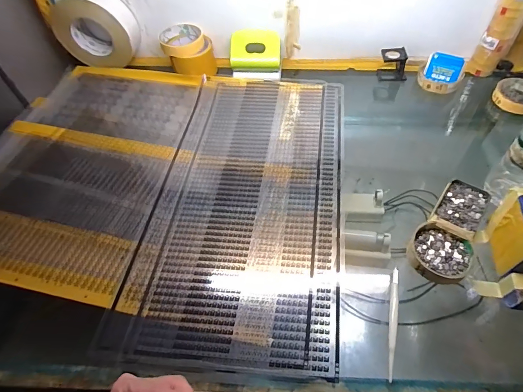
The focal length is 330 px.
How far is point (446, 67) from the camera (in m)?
0.634
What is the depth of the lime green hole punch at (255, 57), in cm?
67.0
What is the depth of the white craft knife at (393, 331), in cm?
39.8
